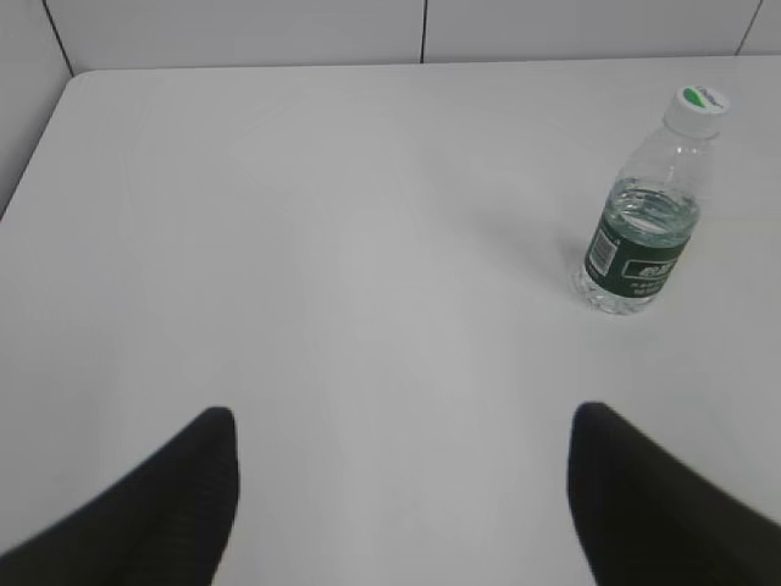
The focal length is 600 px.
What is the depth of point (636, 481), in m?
0.086
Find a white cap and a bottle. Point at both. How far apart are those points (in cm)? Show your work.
White cap: at (696, 112), depth ≈ 37.1 cm
Bottle: at (649, 219), depth ≈ 40.5 cm
Difference in the image plane ≈ 6.3 cm
Depth difference = 40.5 - 37.1 = 3.4 cm
Straight-line distance = √(difference in the image plane² + depth difference²) = √(6.3² + 3.4²) = 7.2 cm
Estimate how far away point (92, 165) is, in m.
0.571
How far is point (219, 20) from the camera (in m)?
0.652
